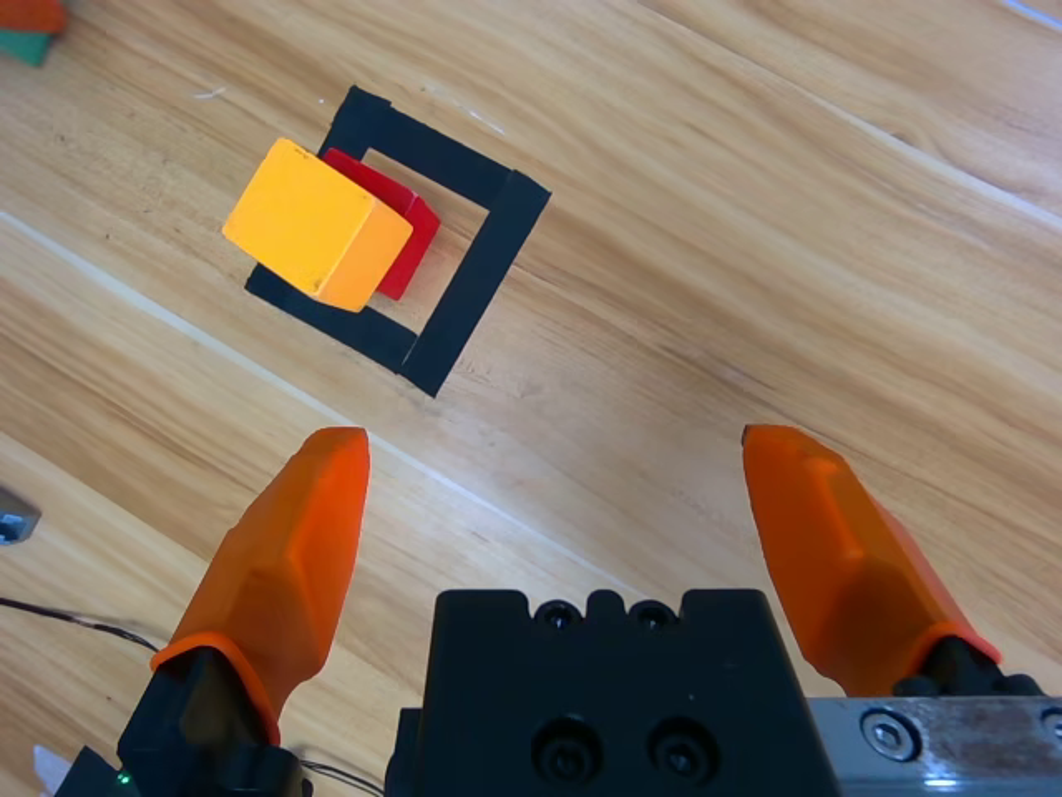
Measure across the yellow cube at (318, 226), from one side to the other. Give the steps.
True size ≈ 3.9 cm
Edges: (284, 278), (349, 179)
Size in pixels = √((349 - 284)² + (278 - 179)²) = 118 px
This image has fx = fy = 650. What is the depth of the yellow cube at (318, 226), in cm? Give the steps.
Depth = focal length · true size / size in pixels = 650 · 3.9 / 118 = 21.5 cm
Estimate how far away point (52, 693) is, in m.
0.307
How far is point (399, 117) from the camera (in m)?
0.286
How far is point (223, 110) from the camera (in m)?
0.294
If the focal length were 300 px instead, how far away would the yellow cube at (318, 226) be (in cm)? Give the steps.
Depth = focal length · true size / size in pixels = 300 · 3.9 / 118 = 9.9 cm
